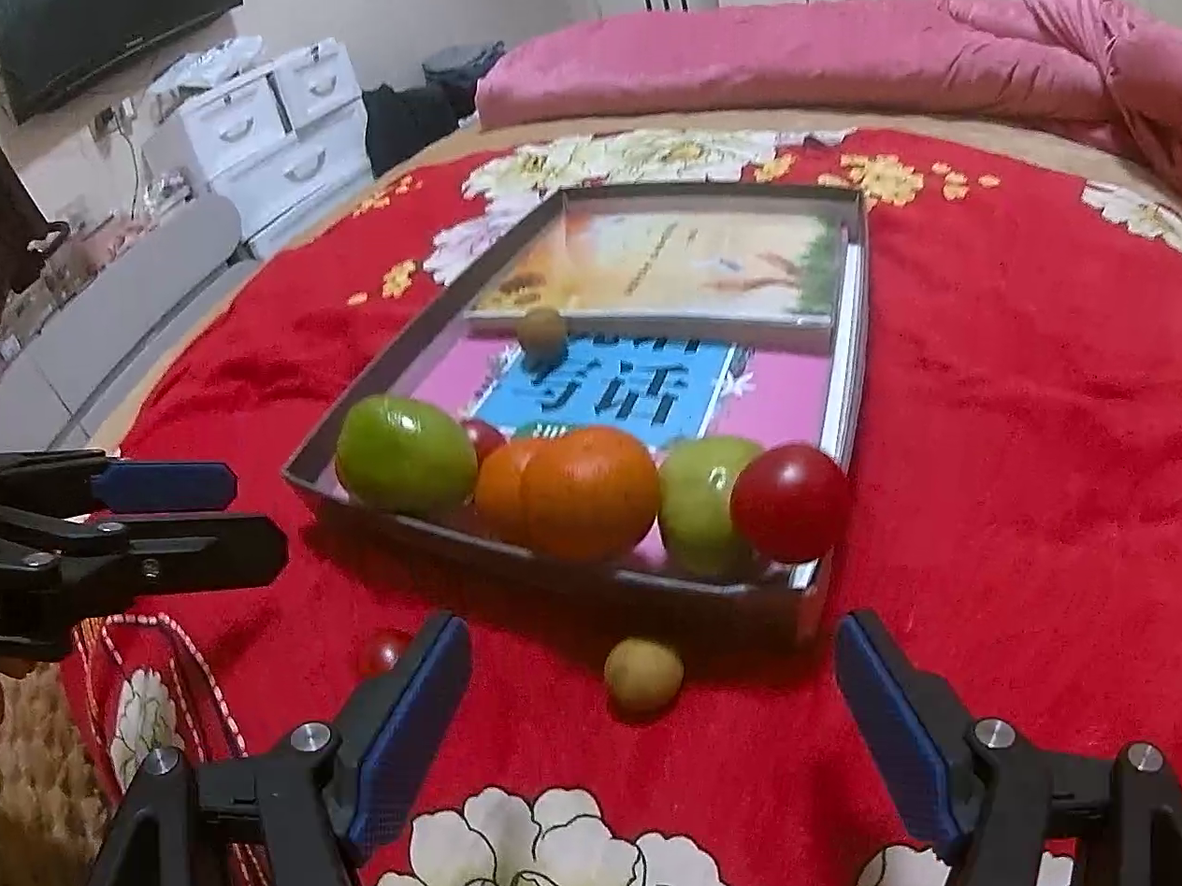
From the middle of the image, which direction, left or right, should a sideways sweep go so that it reaches the border having never met the red tomato near (x=790, y=500)?
=> left
If the picture were rotated 90 degrees clockwise, would the red tomato near (x=790, y=500) appear above or below the green fruit near (x=406, y=457)?
=> below
